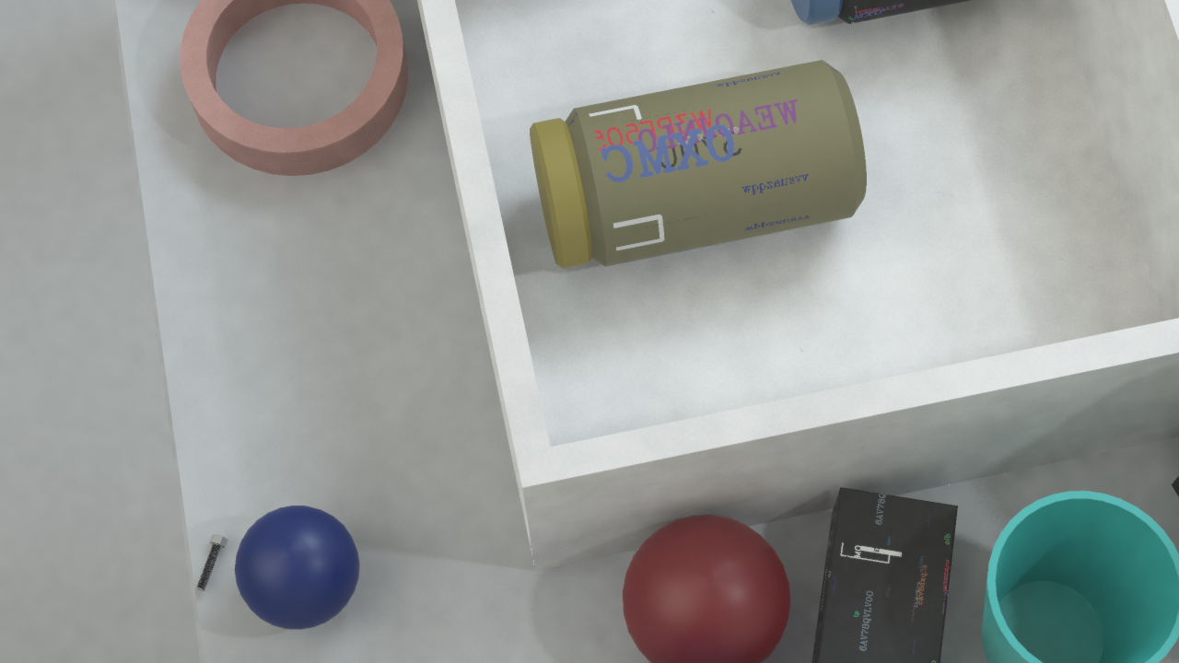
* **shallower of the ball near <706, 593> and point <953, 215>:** the ball near <706, 593>
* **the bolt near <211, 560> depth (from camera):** 0.888m
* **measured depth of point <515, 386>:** 0.791m
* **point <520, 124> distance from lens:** 0.959m
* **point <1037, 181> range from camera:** 0.946m
